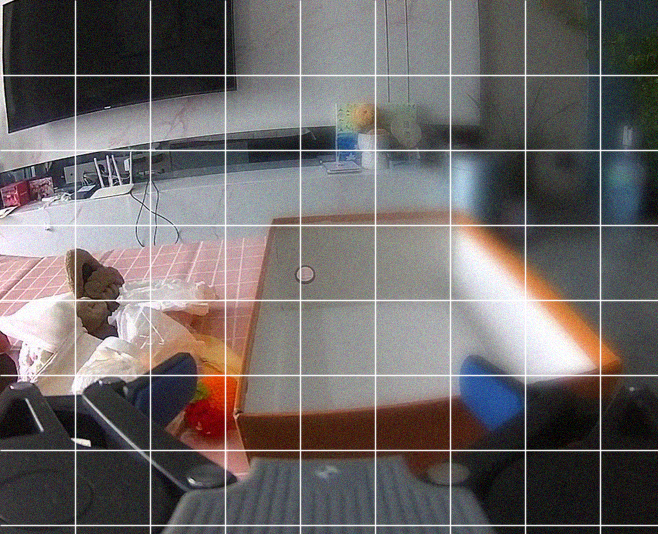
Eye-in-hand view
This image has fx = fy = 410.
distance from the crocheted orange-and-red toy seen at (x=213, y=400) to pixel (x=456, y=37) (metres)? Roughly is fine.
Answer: 2.0
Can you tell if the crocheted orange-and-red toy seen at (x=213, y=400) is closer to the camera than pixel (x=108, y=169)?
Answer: yep
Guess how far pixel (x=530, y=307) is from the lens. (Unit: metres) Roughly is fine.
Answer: 0.3
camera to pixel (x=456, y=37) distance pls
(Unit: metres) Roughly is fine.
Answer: 1.7
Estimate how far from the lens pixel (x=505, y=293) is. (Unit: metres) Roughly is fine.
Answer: 0.3
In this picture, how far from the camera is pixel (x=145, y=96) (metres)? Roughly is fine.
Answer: 1.5
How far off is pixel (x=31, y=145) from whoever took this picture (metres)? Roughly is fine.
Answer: 1.6
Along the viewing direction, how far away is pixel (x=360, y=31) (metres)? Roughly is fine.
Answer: 1.6
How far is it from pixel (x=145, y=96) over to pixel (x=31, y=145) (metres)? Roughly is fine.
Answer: 0.7
